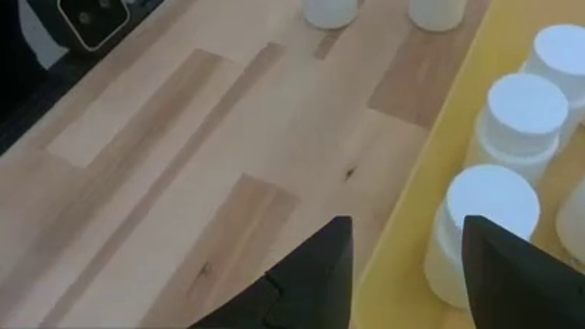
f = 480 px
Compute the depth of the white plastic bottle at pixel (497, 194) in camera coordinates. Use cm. 18.6cm
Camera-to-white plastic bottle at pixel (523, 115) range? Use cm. 20.8cm
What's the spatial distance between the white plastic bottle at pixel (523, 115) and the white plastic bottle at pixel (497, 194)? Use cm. 4.3cm
